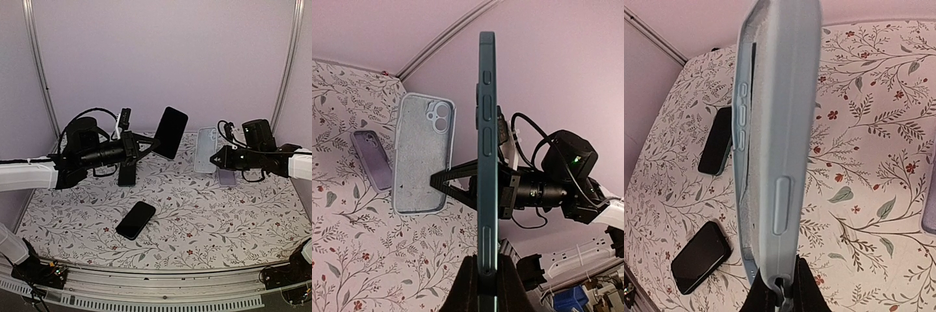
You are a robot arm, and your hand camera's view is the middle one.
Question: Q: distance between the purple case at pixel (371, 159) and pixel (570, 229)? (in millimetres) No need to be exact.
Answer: 650 millimetres.

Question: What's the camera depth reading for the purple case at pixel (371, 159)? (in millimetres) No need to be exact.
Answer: 449 millimetres.

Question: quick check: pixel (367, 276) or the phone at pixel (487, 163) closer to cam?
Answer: The phone at pixel (487, 163).

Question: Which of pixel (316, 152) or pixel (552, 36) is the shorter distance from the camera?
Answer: Pixel (316, 152).

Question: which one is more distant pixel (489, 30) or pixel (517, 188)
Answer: Pixel (489, 30).

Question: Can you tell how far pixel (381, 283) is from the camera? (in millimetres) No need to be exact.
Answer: 316 millimetres.

